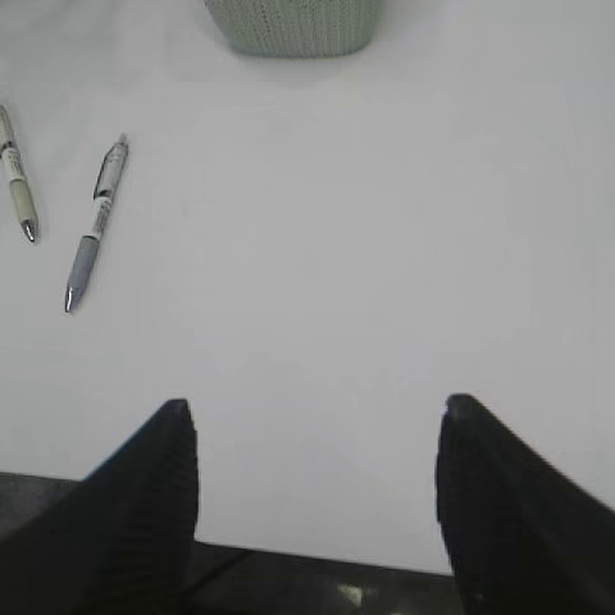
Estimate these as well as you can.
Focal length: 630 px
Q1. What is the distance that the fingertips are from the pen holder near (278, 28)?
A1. 41.8 centimetres

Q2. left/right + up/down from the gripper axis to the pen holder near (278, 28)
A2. 1.8 centimetres to the left and 5.1 centimetres up

